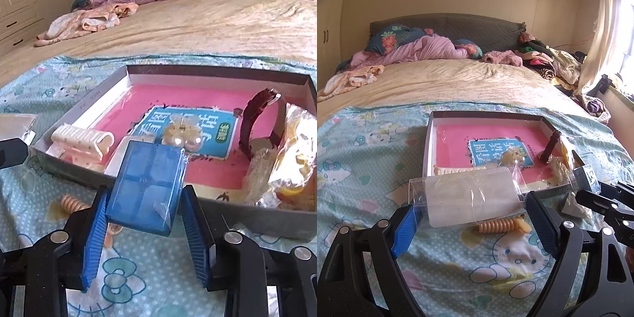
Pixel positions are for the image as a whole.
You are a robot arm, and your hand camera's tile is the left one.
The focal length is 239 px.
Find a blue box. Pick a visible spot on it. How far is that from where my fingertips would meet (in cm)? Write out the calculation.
Where the fingertips would meet: at (147, 198), depth: about 12.9 cm
Blue box: at (148, 188), depth: about 10.8 cm
Forward = object depth - fingertip depth = 10.8 - 12.9 = -2.1 cm
Right of the fingertips: about 0.0 cm
Down from the fingertips: about -1.1 cm
Total distance = sqrt(forward^2 + right^2 + down^2) = sqrt((-2.1)^2 + 0.0^2 + (-1.1)^2) = 2.4 cm
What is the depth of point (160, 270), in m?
0.167
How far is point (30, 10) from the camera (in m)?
2.036
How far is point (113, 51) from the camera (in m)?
0.619
